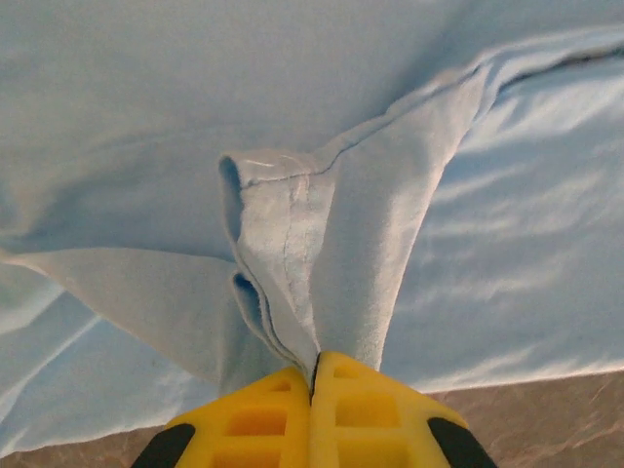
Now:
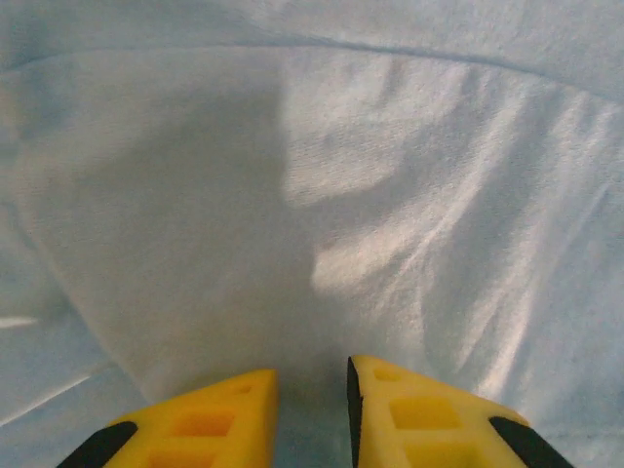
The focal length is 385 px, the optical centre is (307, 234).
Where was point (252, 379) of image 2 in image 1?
on the gripper
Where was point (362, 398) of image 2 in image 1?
on the gripper
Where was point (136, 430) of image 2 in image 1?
on the gripper
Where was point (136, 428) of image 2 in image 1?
on the gripper
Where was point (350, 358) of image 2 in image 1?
on the gripper
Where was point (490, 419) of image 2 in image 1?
on the gripper
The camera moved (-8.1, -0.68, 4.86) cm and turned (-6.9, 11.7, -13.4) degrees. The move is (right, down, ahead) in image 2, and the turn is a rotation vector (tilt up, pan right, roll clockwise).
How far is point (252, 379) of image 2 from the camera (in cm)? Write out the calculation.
In image 1: it moves with the camera, so can't triangulate
Estimated depth ≈ 8.1 cm
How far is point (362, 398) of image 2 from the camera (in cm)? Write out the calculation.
In image 1: it moves with the camera, so can't triangulate
Estimated depth ≈ 7.2 cm
